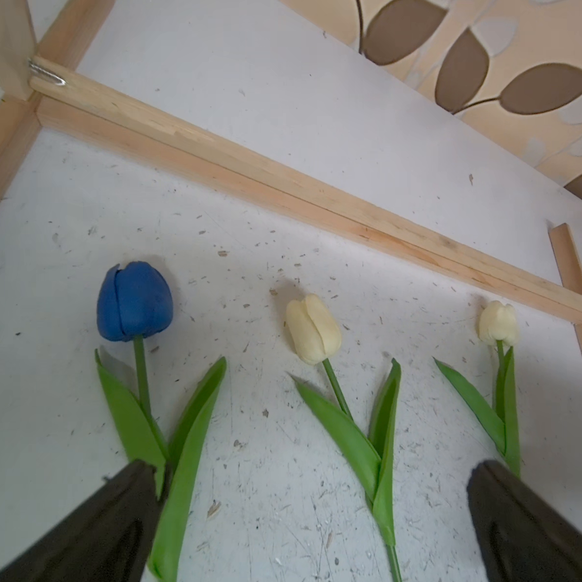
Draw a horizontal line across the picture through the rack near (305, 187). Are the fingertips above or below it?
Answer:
Below.
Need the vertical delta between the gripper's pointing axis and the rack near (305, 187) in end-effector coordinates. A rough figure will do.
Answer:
Up by 4cm.
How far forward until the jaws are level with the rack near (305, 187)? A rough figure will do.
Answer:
19cm.
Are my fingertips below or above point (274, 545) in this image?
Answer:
Above.
